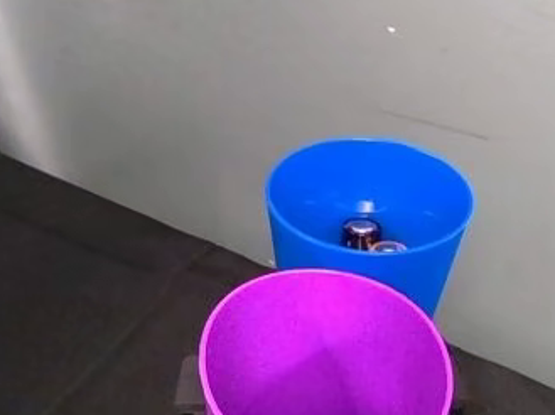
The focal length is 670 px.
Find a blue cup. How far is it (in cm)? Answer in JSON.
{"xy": [397, 184], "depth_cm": 23.3}
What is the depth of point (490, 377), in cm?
36.1
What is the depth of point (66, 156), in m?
1.04
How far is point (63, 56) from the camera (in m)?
0.92
